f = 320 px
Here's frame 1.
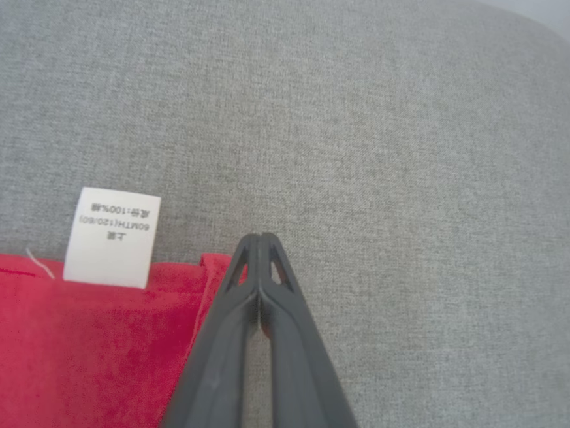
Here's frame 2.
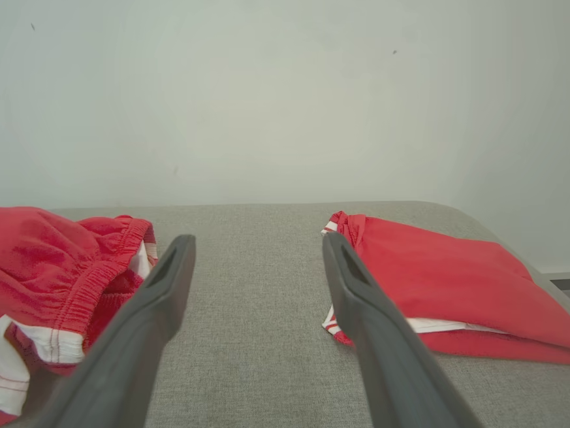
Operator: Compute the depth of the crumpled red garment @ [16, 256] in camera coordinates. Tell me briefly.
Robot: Somewhere near 18.3 centimetres.
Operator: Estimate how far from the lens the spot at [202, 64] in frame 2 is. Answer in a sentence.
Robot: It's about 51.9 centimetres away.
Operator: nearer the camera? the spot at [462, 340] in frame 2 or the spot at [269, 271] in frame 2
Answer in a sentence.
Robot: It looks like the spot at [462, 340] in frame 2 is nearer.
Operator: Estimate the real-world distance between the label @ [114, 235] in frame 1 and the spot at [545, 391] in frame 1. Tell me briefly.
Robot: roughly 21.0 centimetres
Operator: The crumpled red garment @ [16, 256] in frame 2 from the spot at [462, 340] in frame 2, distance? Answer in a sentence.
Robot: They're about 31.6 centimetres apart.
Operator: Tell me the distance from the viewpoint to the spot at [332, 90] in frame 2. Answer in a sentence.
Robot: I'd estimate 55.5 centimetres.
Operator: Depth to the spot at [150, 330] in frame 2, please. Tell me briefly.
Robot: 7.3 centimetres.
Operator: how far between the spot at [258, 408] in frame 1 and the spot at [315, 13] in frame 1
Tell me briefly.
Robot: Just about 19.7 centimetres.
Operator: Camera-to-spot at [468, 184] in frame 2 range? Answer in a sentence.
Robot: Its depth is about 64.9 centimetres.
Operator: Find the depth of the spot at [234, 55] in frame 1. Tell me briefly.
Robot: 15.8 centimetres or so.
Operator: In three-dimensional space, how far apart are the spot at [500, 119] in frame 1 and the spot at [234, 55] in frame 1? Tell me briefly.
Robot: Around 15.7 centimetres.
